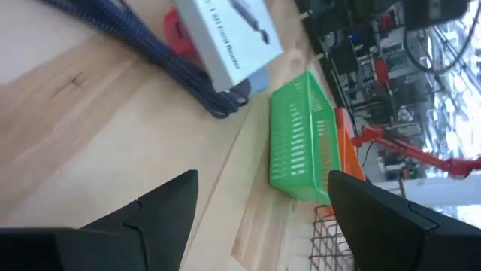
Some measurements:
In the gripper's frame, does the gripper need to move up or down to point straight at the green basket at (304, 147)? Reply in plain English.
To aim directly at the green basket at (304, 147), the end effector must shift, in its own frame, down.
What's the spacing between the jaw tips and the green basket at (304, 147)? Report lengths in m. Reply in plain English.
The gap between the jaw tips and the green basket is about 0.154m.
